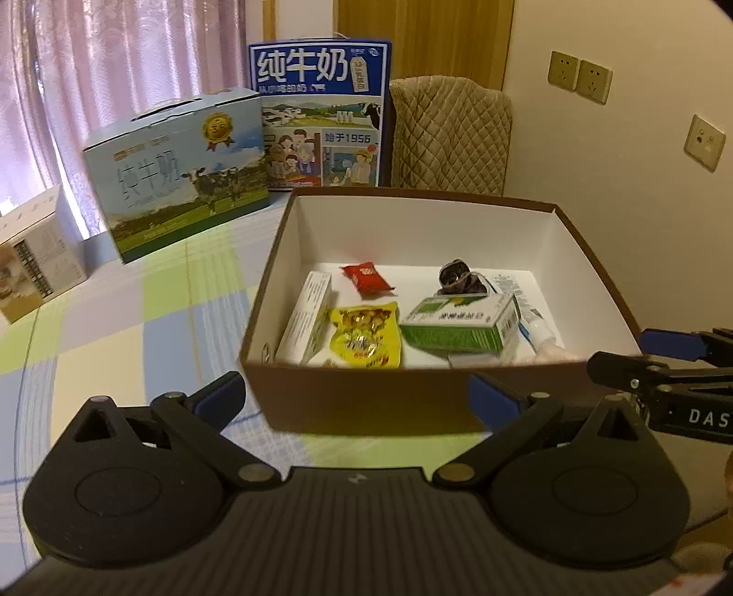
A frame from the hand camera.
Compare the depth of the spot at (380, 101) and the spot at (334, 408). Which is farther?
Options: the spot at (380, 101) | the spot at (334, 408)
the spot at (380, 101)

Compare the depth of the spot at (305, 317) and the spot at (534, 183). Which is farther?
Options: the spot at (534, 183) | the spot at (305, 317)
the spot at (534, 183)

